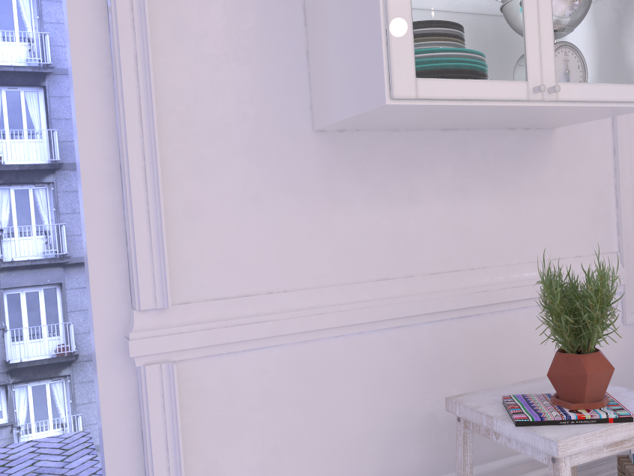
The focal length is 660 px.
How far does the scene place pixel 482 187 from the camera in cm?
194

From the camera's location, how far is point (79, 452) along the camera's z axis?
3.08m

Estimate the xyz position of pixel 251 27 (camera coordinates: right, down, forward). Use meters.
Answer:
(-0.16, -0.52, 1.66)

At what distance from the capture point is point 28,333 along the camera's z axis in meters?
4.54

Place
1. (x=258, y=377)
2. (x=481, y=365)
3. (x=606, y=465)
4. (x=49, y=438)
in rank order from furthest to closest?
1. (x=49, y=438)
2. (x=606, y=465)
3. (x=481, y=365)
4. (x=258, y=377)

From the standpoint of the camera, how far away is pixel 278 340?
1.68 m

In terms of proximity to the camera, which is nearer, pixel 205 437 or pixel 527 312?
pixel 205 437

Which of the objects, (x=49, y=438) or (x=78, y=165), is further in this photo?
(x=49, y=438)

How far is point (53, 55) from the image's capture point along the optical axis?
4590mm

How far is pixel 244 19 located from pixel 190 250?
58cm

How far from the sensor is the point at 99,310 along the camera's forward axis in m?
1.57

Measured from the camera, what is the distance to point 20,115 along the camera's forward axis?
451 cm

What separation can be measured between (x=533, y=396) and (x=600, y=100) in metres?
0.73

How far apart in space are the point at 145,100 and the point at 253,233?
41 cm

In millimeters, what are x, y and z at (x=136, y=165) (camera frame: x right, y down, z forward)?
(-411, -166, 1533)

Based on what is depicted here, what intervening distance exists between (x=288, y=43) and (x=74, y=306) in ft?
11.5

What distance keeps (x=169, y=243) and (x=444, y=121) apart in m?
0.76

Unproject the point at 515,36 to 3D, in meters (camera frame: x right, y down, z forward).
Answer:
(0.45, -0.46, 1.49)

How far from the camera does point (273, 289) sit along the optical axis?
66.4 inches

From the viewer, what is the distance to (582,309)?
1427 millimetres

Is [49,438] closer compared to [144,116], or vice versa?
[144,116]

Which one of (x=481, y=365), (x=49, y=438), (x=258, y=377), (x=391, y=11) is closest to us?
(x=391, y=11)

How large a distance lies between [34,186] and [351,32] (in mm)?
3650
